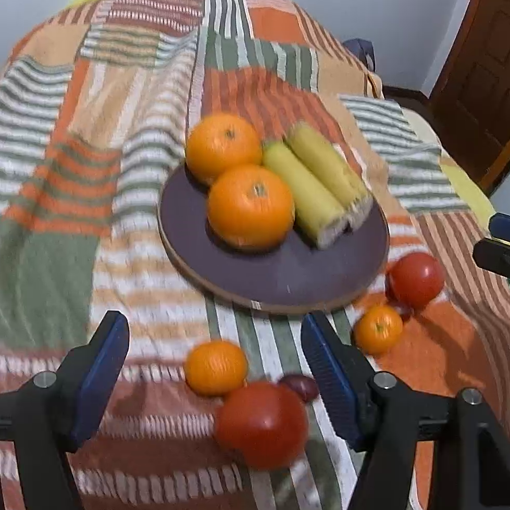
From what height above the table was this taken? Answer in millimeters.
About 198 mm.
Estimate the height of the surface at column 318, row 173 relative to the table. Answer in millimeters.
About 26 mm.
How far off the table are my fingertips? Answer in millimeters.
About 74 mm.
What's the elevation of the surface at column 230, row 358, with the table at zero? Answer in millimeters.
About 26 mm.
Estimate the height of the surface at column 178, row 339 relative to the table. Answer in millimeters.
About 0 mm.
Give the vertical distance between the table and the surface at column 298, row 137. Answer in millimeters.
About 33 mm.
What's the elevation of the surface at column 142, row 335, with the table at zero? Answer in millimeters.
About 0 mm.
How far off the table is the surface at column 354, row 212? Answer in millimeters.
About 24 mm.
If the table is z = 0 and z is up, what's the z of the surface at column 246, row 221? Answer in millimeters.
About 34 mm.
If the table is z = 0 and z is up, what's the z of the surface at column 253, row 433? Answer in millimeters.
About 41 mm.
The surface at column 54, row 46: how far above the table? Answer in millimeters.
About 37 mm.
